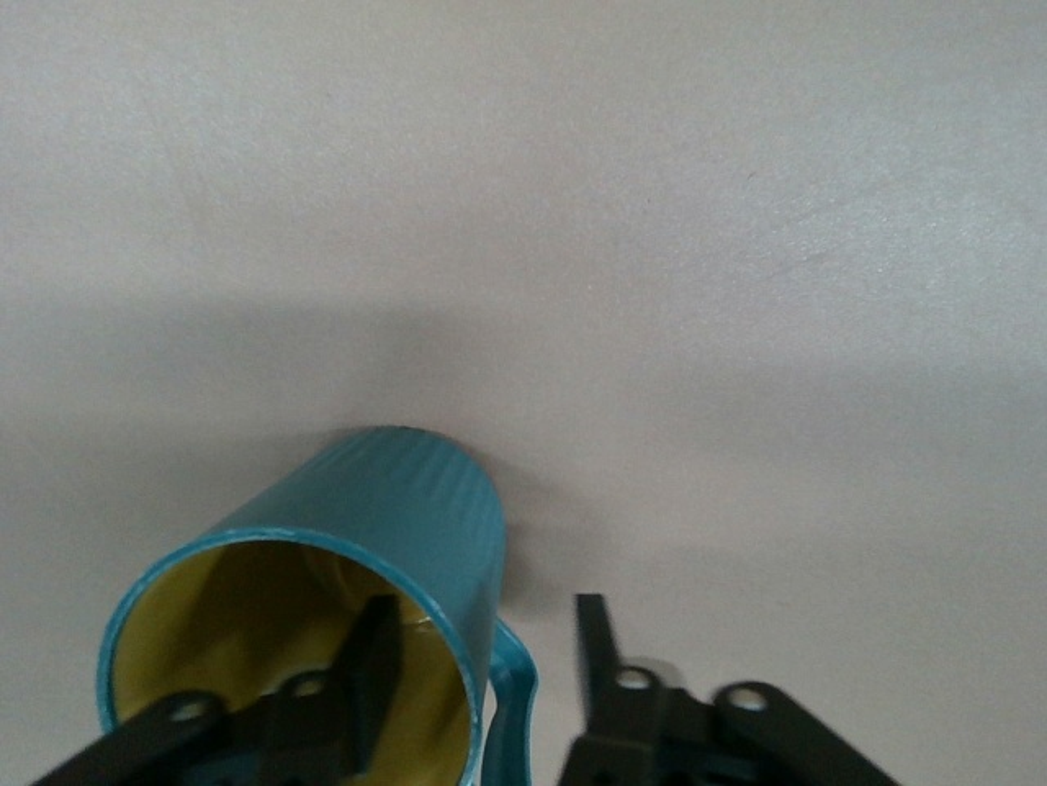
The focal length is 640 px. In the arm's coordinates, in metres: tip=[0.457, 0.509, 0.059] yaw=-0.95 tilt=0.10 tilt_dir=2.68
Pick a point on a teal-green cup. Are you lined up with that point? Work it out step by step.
Teal-green cup: pixel (393, 510)
Where the gripper would land: (485, 626)
Error right in the image ≈ -0.020 m
Error up in the image ≈ 0.036 m
Image right, in the arm's axes = (cos(yaw), sin(yaw)) = (cos(-0.95), sin(-0.95)) = (0.582, -0.813)
Image up, in the arm's axes = (-sin(yaw), cos(yaw)) = (0.813, 0.582)
Move = error right · image right + error up · image up = -0.020 · (0.582, -0.813) + 0.036 · (0.813, 0.582) = (0.018, 0.037) m
Goal = tip + move = (0.457, 0.509) + (0.018, 0.037) = (0.475, 0.546) m
Length of the move = √(0.018² + 0.037²) = 0.041 m
Lined up (within 0.02 m)? 0.041 ≥ 0.02, so no
